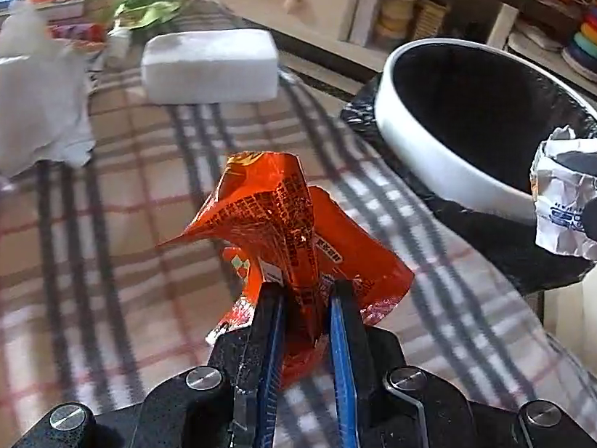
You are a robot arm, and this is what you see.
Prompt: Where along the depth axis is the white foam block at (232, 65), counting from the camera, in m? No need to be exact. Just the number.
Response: 0.25

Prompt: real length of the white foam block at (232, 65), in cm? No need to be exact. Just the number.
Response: 8

